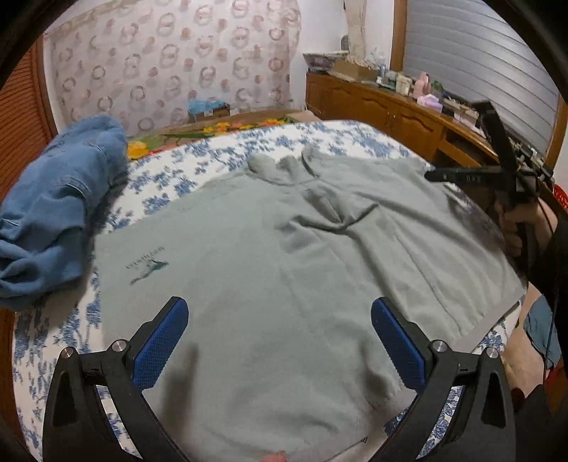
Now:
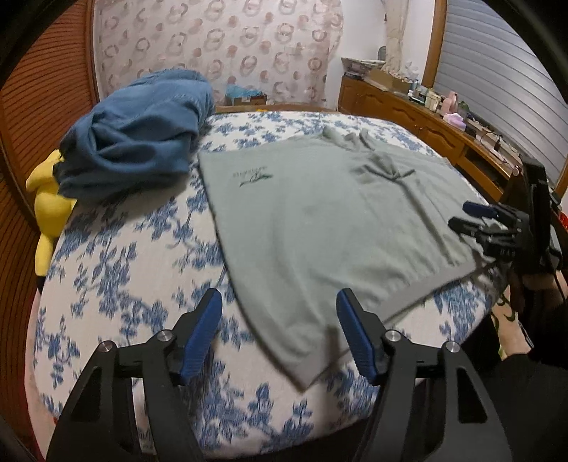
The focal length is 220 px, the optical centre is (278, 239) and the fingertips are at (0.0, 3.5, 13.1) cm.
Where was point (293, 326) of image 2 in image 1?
out of view
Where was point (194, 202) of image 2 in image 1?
[92, 311]
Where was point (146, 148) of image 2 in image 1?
[31, 265]
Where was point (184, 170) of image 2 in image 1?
[75, 275]
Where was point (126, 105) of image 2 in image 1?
[25, 196]
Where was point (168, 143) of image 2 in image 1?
[50, 251]
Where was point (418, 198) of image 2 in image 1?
[379, 259]
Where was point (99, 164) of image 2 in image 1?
[5, 286]
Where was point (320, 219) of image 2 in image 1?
[224, 327]
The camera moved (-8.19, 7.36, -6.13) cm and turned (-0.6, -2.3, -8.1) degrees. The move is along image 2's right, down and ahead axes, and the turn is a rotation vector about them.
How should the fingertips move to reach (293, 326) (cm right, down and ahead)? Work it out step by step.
Match in image 1: out of view, so can't triangulate
Depth ≈ 12.5 cm
Right of the camera ≈ 0.9 cm
Down from the camera ≈ 5.3 cm
Offset = (right, down, depth) - fingertips = (0.9, 5.3, 12.5) - (0.0, 3.5, 13.1) = (0.9, 1.8, -0.6) cm
Between the fingers? maybe
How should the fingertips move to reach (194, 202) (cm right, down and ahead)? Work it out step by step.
Match in image 1: (92, 311)
Lens distortion: too large to triangulate
Depth ≈ 19.9 cm
Right of the camera ≈ -8.1 cm
Down from the camera ≈ -3.6 cm
Offset = (right, down, depth) - fingertips = (-8.1, -3.6, 19.9) - (0.0, 3.5, 13.1) = (-8.1, -7.1, 6.8) cm
Between the fingers? no
